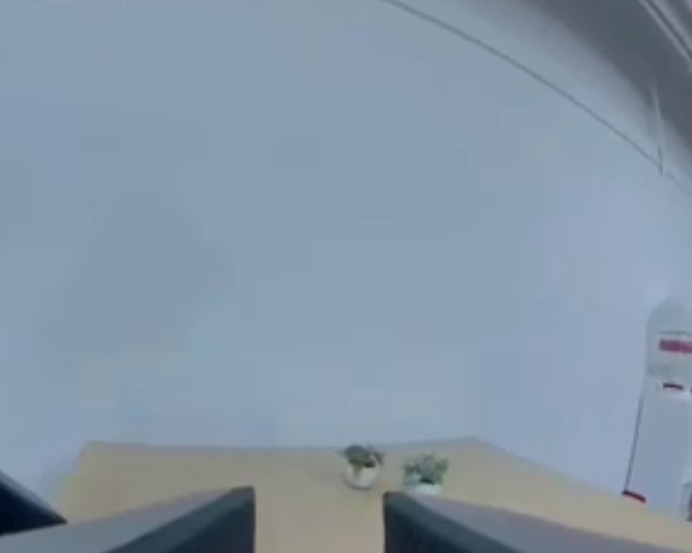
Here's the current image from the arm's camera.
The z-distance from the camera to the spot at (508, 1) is 146.5 cm.
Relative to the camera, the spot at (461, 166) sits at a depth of 117.6 cm.
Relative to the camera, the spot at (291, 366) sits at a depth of 86.9 cm.
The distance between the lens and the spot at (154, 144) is 78.9 cm.
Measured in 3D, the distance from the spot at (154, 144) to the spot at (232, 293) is 40.5 cm.
